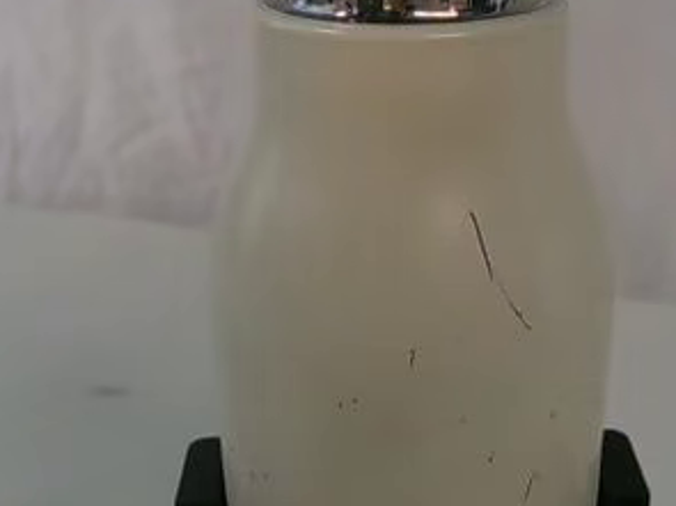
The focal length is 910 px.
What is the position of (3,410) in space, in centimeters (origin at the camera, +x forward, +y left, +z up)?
(41.1, 14.8, -6.9)

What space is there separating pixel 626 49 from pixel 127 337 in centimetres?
32.1

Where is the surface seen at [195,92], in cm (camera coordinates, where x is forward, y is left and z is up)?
(61.3, 9.7, 11.0)

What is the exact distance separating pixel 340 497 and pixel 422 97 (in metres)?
0.06

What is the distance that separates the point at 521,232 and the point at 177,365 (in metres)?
0.34

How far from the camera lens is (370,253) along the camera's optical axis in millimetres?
120

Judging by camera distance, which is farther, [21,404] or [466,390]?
[21,404]

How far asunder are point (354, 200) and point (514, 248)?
0.075 feet

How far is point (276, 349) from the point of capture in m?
0.13

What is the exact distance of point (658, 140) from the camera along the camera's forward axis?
531 millimetres

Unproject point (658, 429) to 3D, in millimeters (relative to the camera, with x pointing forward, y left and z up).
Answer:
(392, -138, -75)

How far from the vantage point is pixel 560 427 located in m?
0.14

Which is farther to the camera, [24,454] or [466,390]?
[24,454]

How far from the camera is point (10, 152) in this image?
2.246 feet

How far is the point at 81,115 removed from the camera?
650 millimetres

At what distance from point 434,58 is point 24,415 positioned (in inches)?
13.53

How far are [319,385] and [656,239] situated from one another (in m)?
0.48

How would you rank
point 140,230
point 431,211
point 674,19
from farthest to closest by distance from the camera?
1. point 140,230
2. point 674,19
3. point 431,211

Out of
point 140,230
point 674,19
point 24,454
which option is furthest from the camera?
point 140,230

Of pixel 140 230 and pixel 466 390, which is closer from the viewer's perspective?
pixel 466 390

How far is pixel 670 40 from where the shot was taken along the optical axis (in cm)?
50.3

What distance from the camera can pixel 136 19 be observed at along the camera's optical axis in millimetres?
602

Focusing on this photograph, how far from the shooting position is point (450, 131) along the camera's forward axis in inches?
4.59
